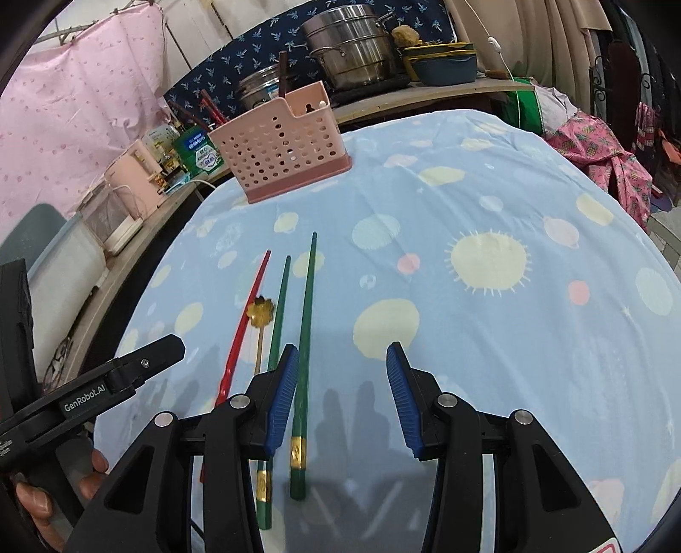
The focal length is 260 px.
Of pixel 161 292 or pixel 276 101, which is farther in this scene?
pixel 161 292

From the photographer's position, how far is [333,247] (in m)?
0.247

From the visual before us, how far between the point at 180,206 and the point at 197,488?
738 mm

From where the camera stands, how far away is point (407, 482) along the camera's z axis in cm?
10.4

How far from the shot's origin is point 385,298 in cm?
18.7

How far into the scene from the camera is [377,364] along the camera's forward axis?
15.7 centimetres

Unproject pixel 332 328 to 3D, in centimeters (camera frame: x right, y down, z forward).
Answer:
(-0.7, 3.0, 18.8)

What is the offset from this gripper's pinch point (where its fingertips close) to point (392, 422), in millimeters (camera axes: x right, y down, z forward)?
(27, 39, 0)

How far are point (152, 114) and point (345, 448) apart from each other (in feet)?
4.972

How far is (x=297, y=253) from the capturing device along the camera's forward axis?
0.862ft

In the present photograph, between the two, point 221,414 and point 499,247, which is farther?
point 499,247

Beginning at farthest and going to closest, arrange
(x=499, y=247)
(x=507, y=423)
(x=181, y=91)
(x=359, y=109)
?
(x=181, y=91) > (x=359, y=109) > (x=499, y=247) > (x=507, y=423)

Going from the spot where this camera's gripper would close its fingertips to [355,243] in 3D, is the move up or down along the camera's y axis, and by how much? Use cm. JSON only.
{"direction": "up", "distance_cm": 7.5}

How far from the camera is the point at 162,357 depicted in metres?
0.132

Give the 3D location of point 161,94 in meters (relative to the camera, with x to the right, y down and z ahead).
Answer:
(-0.953, -1.012, 0.857)

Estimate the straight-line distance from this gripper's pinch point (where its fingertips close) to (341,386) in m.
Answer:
0.037

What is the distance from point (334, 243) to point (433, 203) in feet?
0.344

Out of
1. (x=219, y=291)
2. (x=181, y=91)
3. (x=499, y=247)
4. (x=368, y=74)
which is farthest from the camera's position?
(x=181, y=91)

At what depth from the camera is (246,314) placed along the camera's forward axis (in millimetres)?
227

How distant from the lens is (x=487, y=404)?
0.116 metres

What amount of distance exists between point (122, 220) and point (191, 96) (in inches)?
32.02

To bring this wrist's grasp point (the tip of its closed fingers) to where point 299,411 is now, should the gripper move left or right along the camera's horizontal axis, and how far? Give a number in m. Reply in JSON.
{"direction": "left", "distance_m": 0.028}

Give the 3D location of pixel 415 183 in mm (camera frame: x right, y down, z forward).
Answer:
(81, -112, 269)

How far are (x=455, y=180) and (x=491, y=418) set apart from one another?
24.9 centimetres

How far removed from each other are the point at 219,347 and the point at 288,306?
0.076 m

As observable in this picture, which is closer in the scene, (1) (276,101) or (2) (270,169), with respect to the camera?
(1) (276,101)

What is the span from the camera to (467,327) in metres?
0.149
